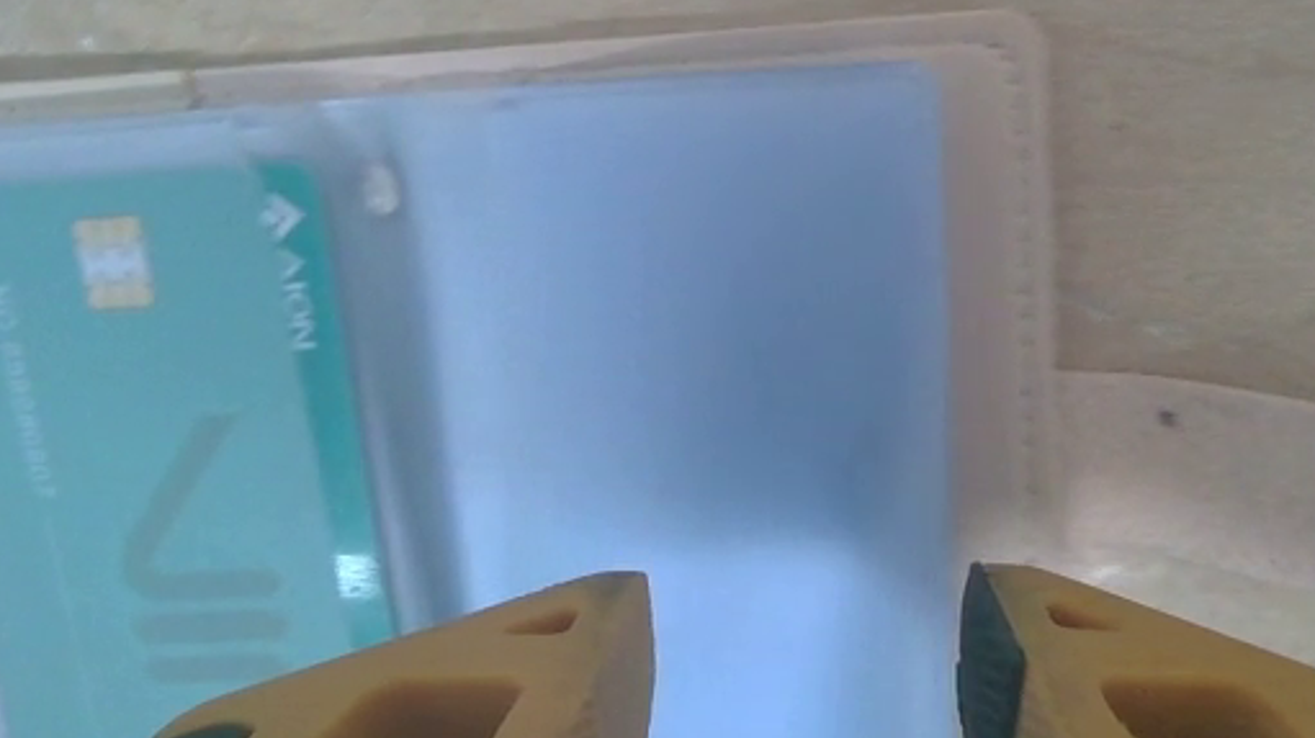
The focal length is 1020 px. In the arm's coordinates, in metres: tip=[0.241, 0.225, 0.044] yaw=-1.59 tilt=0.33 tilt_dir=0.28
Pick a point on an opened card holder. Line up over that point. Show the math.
Opened card holder: pixel (685, 361)
Going straight down, the gripper lands at: (840, 496)
Error right in the picture ≈ -0.018 m
Error up in the picture ≈ 0.016 m
Picture right, in the arm's axes = (cos(yaw), sin(yaw)) = (cos(-1.59), sin(-1.59)) = (-0.019, -1.000)
Picture up, in the arm's axes = (-sin(yaw), cos(yaw)) = (1.000, -0.019)
Move = error right × picture right + error up × picture up = -0.018 × (-0.019, -1.000) + 0.016 × (1.000, -0.019) = (0.016, 0.018) m
Target = tip + move = (0.241, 0.225) + (0.016, 0.018) = (0.257, 0.243) m
Length of the move = √(0.016² + 0.018²) = 0.024 m
Lined up to begin with (within 0.02 m)? 0.024 ≥ 0.02, so no
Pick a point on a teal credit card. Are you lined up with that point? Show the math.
Teal credit card: pixel (183, 489)
Going straight down, the gripper lands at: (840, 496)
Error right in the picture ≈ -0.084 m
Error up in the picture ≈ -0.002 m
Picture right, in the arm's axes = (cos(yaw), sin(yaw)) = (cos(-1.59), sin(-1.59)) = (-0.019, -1.000)
Picture up, in the arm's axes = (-sin(yaw), cos(yaw)) = (1.000, -0.019)
Move = error right × picture right + error up × picture up = -0.084 × (-0.019, -1.000) + (-0.002) × (1.000, -0.019) = (0.000, 0.084) m
Target = tip + move = (0.241, 0.225) + (0.000, 0.084) = (0.241, 0.309) m
Length of the move = √(0.000² + 0.084²) = 0.084 m
Lined up (within 0.02 m)? 0.084 ≥ 0.02, so no
